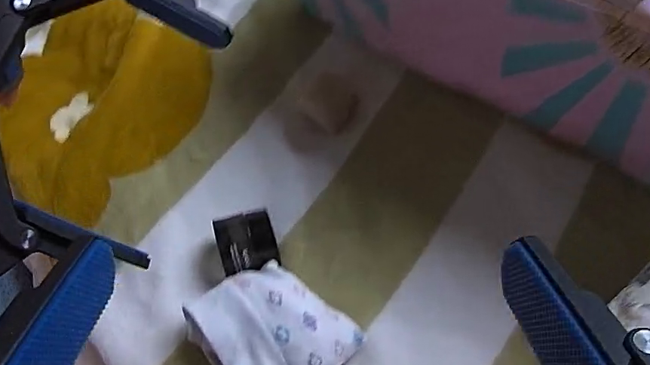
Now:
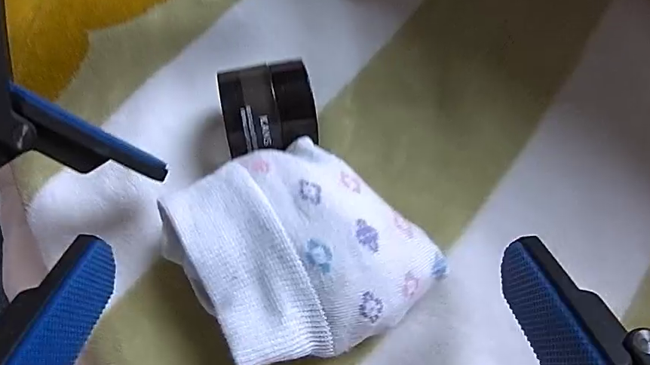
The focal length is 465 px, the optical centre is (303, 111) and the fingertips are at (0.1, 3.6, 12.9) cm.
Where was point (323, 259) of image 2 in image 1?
[284, 336]
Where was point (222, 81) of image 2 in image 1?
[216, 226]
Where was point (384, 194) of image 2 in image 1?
[321, 295]
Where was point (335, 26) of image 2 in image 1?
[289, 177]
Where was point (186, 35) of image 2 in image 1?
[184, 184]
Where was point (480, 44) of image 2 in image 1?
[391, 182]
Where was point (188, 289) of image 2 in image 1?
[205, 361]
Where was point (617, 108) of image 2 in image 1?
[492, 221]
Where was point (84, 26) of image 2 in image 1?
[106, 172]
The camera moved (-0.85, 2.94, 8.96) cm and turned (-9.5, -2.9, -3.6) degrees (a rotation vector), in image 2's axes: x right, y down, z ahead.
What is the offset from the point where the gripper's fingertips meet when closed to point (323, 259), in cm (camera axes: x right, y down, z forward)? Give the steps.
Same point in image 1: (284, 336)
Lens distortion: too large to triangulate
Depth by eye ≈ 11.2 cm
Right of the camera = (x − centre x) × depth / focal length = (323 − 303) × 11.2 / 465 = 0.5 cm
Down from the camera = (y − centre y) × depth / focal length = (259 − 111) × 11.2 / 465 = 3.6 cm
Offset = (right, down, depth) − fingertips = (0.5, 3.6, 11.2) − (0.1, 3.6, 12.9) = (0.4, 0.0, -1.7) cm
Between the fingers? yes
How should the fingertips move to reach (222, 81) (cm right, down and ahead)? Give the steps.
Same point in image 1: (216, 226)
Lens distortion: too large to triangulate
Depth by eye ≈ 16.4 cm
Right of the camera = (x − centre x) × depth / focal length = (222 − 303) × 16.4 / 465 = -2.9 cm
Down from the camera = (y − centre y) × depth / focal length = (81 − 111) × 16.4 / 465 = -1.1 cm
Offset = (right, down, depth) − fingertips = (-2.9, -1.1, 16.4) − (0.1, 3.6, 12.9) = (-3.0, -4.7, 3.5) cm
Between the fingers? no
